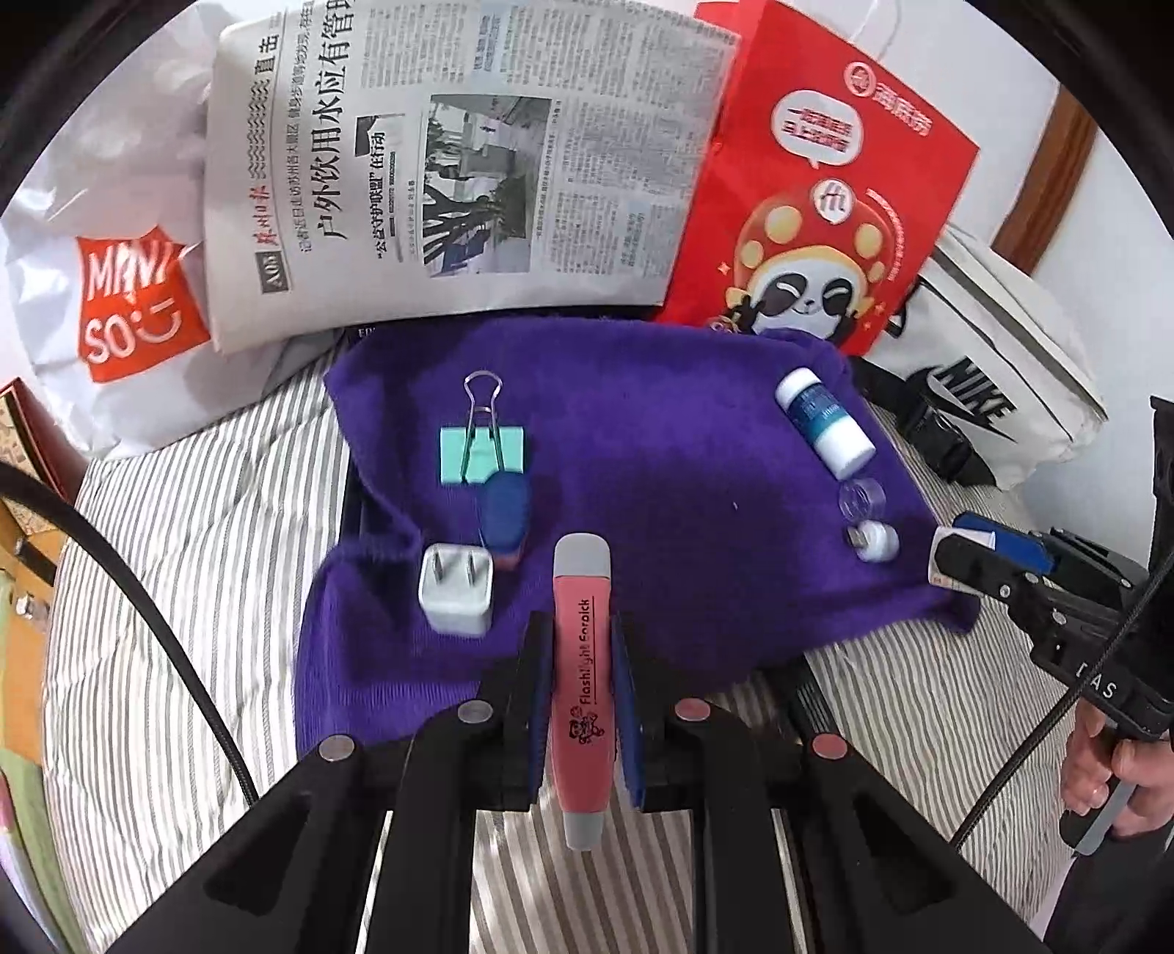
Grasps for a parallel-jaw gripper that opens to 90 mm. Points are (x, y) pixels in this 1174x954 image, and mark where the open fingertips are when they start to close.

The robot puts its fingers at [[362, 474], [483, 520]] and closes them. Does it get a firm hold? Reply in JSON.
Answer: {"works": false, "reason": "finger_hits_object"}

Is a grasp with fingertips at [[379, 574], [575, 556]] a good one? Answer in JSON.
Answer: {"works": false, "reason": "blocked"}

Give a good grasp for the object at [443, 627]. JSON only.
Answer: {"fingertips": [[431, 539], [536, 588]]}

